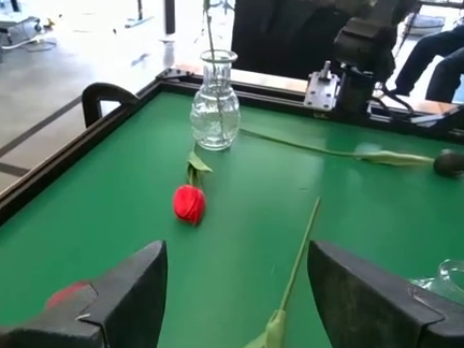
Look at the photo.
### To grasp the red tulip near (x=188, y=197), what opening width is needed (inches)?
about 1.5 in

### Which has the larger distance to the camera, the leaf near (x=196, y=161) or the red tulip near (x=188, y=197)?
the leaf

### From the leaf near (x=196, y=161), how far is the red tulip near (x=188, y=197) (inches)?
about 3.1 in

